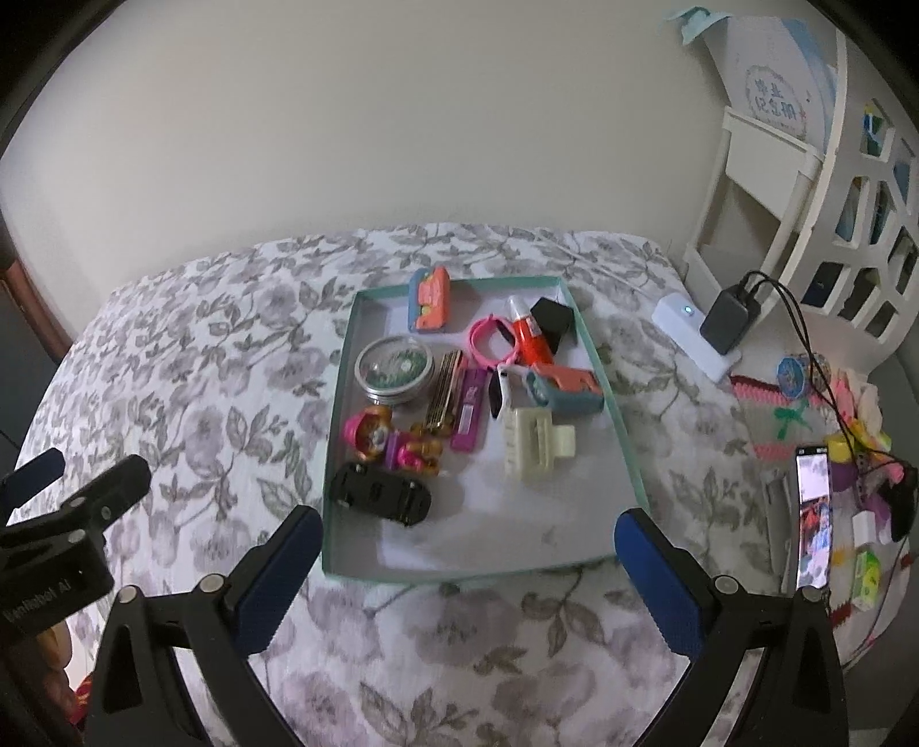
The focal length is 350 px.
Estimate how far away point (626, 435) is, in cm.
25.4
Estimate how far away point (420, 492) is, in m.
0.238
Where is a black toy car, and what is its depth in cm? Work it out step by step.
Location: (382, 494)
Opposite edges: (374, 516), (389, 469)
Size in pixels = sqrt((389 - 374)**2 + (516 - 469)**2) = 49 px
Real size ~ 3.5 cm
Depth = focal length * real size / size in pixels = 350 * 3.5 / 49 = 25.0 cm
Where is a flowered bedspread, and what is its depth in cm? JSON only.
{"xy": [189, 373], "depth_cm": 34.6}
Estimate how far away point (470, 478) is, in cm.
26.8
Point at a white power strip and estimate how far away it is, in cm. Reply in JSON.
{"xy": [695, 333], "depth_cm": 32.5}
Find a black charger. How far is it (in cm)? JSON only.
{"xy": [729, 316], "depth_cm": 27.3}
